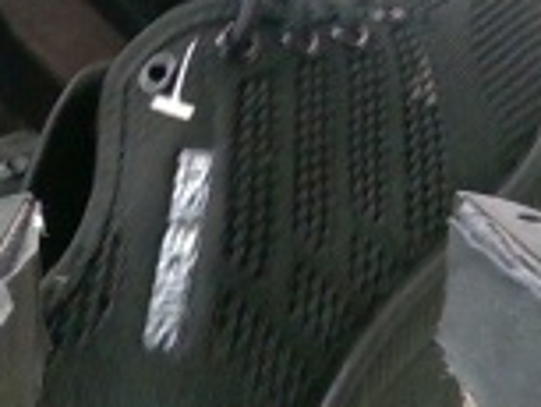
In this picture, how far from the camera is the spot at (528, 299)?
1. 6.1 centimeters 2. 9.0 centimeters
2

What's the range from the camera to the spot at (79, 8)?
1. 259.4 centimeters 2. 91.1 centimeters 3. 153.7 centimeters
3

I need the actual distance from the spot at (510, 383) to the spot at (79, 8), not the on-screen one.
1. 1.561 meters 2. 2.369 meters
1

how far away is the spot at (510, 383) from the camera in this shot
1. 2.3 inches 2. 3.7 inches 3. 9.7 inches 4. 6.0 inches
2

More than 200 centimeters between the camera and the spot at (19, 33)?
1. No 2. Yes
1

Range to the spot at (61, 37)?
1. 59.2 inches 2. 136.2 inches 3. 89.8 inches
1

